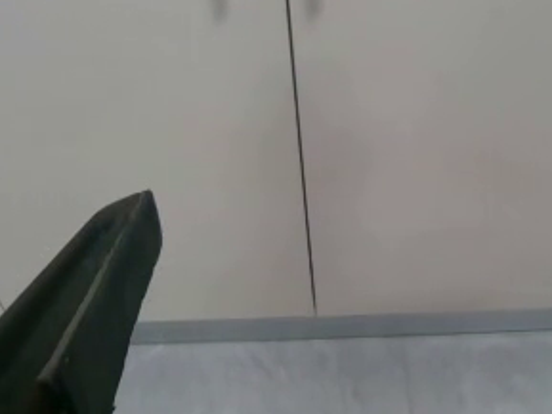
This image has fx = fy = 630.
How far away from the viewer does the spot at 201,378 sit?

0.909 m.

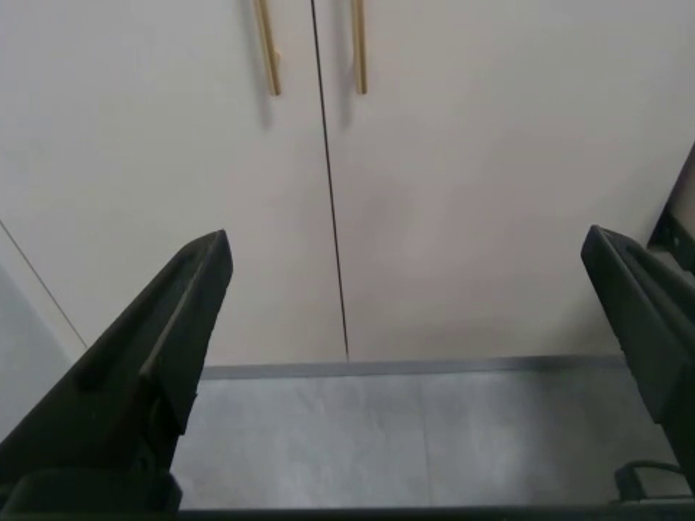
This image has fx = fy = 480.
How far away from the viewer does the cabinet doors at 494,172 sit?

0.545 m.

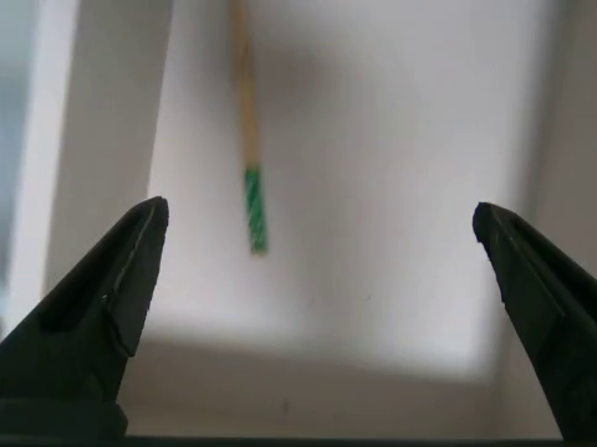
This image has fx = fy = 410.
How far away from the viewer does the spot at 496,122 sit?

0.340 m.

